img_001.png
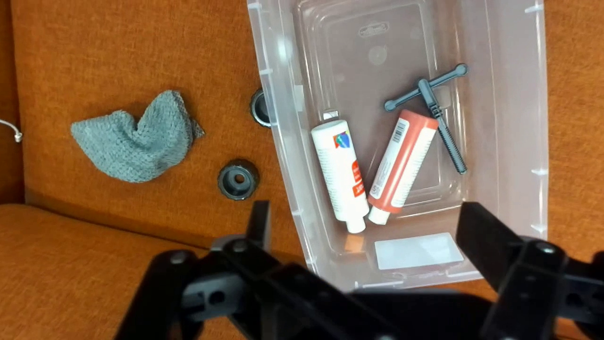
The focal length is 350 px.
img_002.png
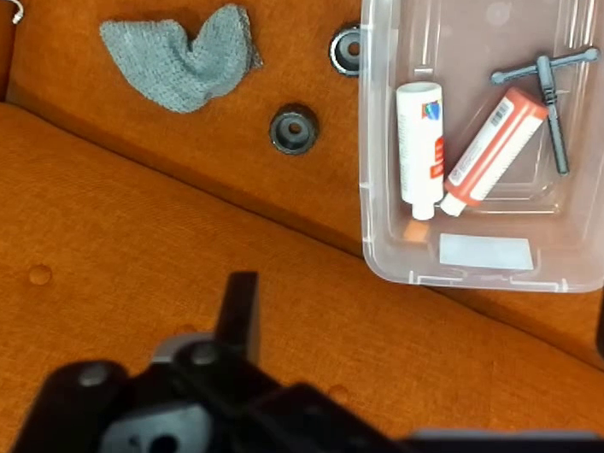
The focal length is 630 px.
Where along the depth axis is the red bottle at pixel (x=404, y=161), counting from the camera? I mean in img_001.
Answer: approximately 46.8 centimetres
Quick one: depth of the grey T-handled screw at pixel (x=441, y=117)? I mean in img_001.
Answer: approximately 47.8 centimetres
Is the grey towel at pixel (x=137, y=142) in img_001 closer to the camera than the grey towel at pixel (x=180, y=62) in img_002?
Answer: yes
